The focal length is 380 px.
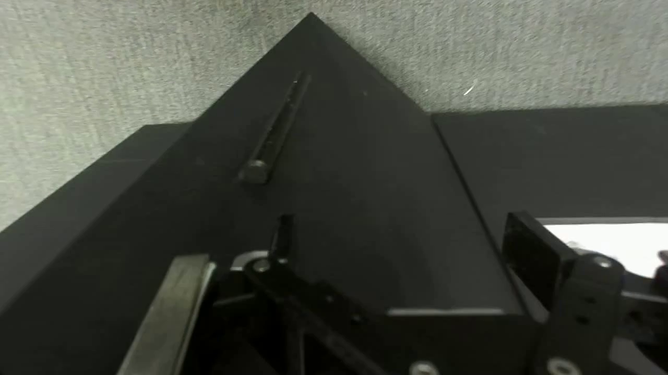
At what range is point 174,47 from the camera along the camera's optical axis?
876mm

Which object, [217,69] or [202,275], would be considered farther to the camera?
[217,69]

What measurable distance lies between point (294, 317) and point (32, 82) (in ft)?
3.790

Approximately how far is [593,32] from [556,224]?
601 millimetres

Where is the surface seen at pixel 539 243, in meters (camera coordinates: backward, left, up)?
(-0.135, -0.072, -0.019)

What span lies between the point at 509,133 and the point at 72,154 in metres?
1.078

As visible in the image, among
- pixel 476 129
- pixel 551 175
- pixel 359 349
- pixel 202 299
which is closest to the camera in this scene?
pixel 359 349

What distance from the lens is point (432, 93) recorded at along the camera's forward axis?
35.45 inches

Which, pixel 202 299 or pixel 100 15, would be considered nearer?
pixel 202 299

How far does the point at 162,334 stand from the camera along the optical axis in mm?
86

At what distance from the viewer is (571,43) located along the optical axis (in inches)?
32.76

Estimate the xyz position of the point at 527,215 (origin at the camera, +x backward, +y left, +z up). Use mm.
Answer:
(-151, -75, -10)

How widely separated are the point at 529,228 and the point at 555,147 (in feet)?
1.864

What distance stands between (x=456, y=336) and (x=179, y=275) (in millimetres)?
74

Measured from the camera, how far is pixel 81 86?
3.066 feet

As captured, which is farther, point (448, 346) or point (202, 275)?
point (202, 275)

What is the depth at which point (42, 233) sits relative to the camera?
50.2 centimetres

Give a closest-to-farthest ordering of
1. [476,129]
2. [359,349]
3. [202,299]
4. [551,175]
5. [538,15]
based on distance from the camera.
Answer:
[359,349], [202,299], [551,175], [476,129], [538,15]

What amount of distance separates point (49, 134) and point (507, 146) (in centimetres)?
110.2

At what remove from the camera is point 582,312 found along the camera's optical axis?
3.42 inches

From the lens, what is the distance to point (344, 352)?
0.255 feet

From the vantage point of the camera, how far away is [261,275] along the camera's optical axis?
0.110m

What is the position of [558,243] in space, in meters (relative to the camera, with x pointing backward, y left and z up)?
(-0.130, -0.076, -0.019)
